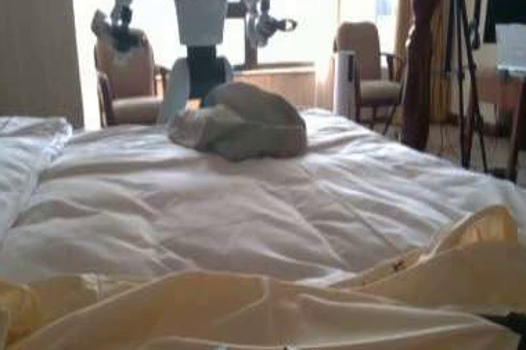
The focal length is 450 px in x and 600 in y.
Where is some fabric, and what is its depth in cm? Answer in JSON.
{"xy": [244, 121], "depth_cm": 132.6}
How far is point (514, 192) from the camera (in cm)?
91.5
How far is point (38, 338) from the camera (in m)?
0.485
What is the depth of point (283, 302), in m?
0.547
